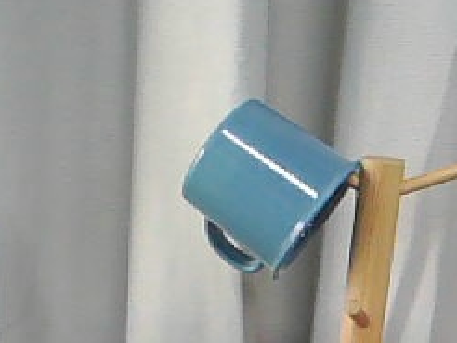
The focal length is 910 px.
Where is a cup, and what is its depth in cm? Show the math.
Pixel: (266, 182)
Opposite edges: (199, 151), (315, 228)
Span in pixels = √((315 - 199)² + (228 - 151)²) = 139 px
Actual span ≈ 7.0 cm
Distance from the camera = focal length · actual span / span in pixels = 910 · 7.0 / 139 = 45.8 cm
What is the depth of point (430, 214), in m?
0.574
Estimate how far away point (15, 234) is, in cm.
64.7
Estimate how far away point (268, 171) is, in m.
0.442
